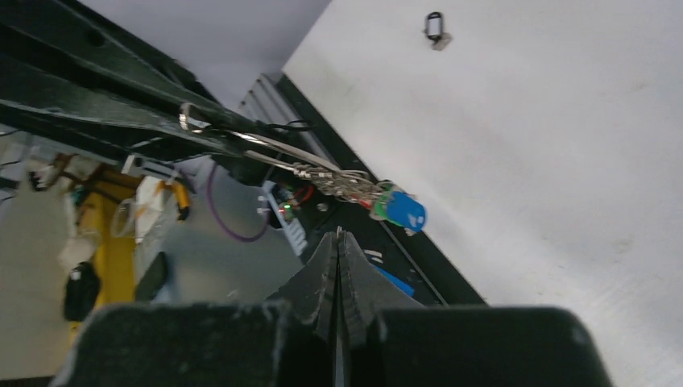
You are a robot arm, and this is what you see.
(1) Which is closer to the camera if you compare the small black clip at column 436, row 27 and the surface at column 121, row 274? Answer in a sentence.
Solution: Of the small black clip at column 436, row 27 and the surface at column 121, row 274, the lower depth value goes to the small black clip at column 436, row 27.
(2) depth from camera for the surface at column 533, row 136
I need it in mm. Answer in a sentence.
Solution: The surface at column 533, row 136 appears at a camera distance of 343 mm.
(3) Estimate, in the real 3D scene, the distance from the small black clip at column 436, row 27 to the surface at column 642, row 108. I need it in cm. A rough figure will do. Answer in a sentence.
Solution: Measured in 3D, the distance from the small black clip at column 436, row 27 to the surface at column 642, row 108 is 26 cm.
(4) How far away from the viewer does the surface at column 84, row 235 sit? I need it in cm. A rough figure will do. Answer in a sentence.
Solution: The surface at column 84, row 235 sits 235 cm from the camera.
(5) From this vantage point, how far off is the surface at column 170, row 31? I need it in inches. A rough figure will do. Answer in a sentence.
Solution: Along the camera's viewing axis, the surface at column 170, row 31 is 24 in out.
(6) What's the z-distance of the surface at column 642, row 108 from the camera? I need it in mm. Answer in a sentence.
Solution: The depth of the surface at column 642, row 108 is 292 mm.
